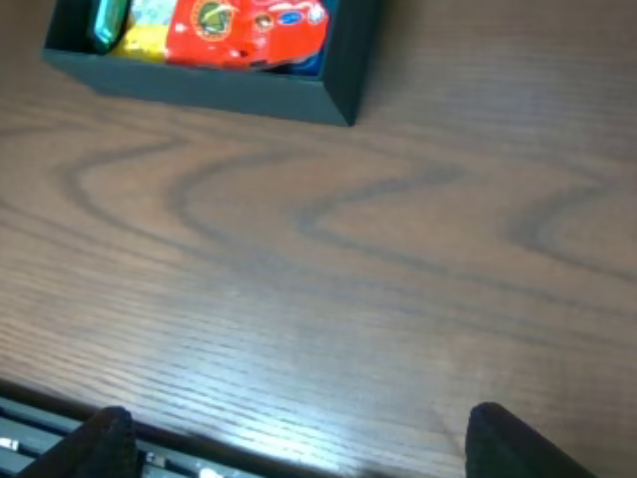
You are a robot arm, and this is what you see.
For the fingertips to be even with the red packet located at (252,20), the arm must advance 304 mm.
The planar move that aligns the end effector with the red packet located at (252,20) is 27 mm left and 41 mm up.
